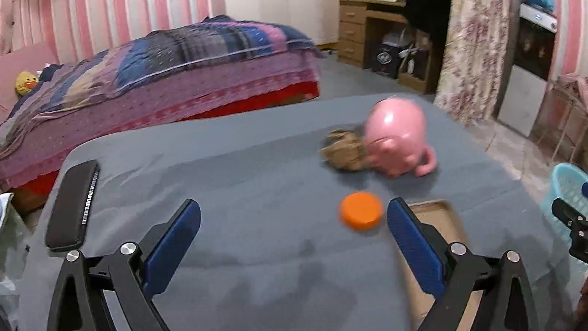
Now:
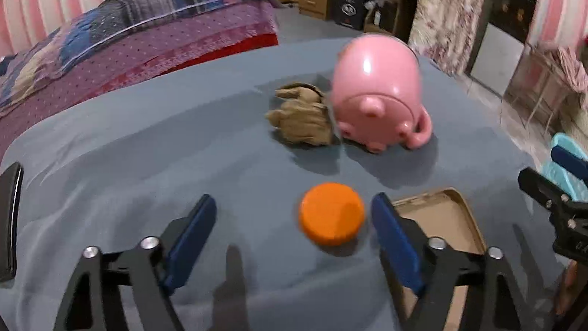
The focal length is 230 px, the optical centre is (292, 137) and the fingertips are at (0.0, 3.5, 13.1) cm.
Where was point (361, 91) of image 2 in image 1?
[383, 136]
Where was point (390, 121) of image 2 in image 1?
[399, 155]
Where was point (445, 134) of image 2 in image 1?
[447, 166]
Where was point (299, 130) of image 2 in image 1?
[343, 160]
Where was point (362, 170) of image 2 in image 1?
[383, 186]
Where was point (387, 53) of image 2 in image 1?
[403, 110]
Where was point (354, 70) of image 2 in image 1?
[379, 122]
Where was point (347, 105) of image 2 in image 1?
[373, 145]
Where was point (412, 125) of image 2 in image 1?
[417, 159]
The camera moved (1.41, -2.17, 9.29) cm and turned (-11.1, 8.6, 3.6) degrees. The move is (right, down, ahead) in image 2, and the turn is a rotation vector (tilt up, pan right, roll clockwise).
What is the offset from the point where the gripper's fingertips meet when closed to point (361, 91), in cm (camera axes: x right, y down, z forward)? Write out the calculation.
In image 1: (383, 136)
Lens distortion: too large to triangulate
Depth: about 14.6 cm
Right of the camera: about 4.6 cm
Down from the camera: about -3.0 cm
From the fingertips = (right, down, depth) - fingertips = (4.6, -3.0, 14.6) - (0.0, 3.5, 13.1) = (4.6, -6.5, 1.5) cm
If I closed now, would that point be between the fingertips? no
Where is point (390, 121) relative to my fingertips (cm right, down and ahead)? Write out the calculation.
In image 1: (399, 155)
Lens distortion: too large to triangulate
Depth: about 14.4 cm
Right of the camera: about 6.6 cm
Down from the camera: about -1.1 cm
From the fingertips = (right, down, depth) - fingertips = (6.6, -1.1, 14.4) - (0.0, 3.5, 13.1) = (6.6, -4.6, 1.3) cm
If I closed now, would that point be between the fingertips? no
